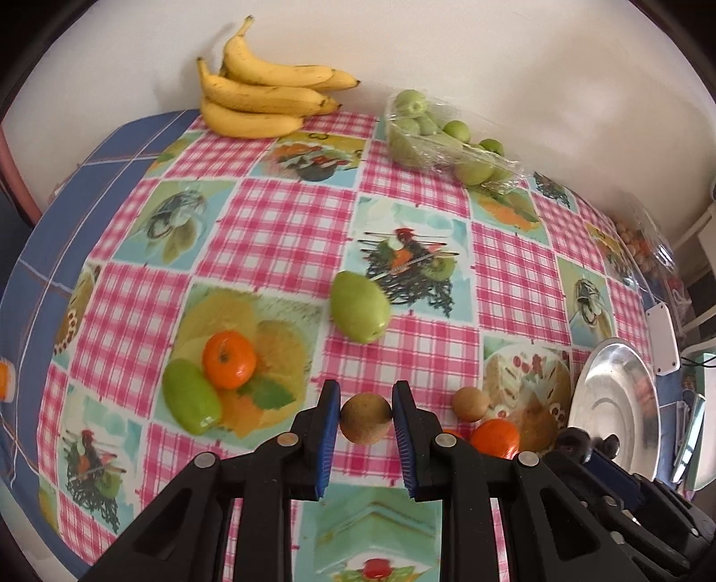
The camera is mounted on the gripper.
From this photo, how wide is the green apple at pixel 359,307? That'd be about 4.3 centimeters.
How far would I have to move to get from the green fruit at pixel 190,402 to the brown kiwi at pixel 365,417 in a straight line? They're about 10.8 centimeters apart.
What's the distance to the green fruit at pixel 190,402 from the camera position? I'd say 13.7 centimeters.
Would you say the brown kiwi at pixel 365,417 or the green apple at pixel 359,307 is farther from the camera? the green apple
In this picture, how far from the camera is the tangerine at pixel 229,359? Around 15.5 centimeters.
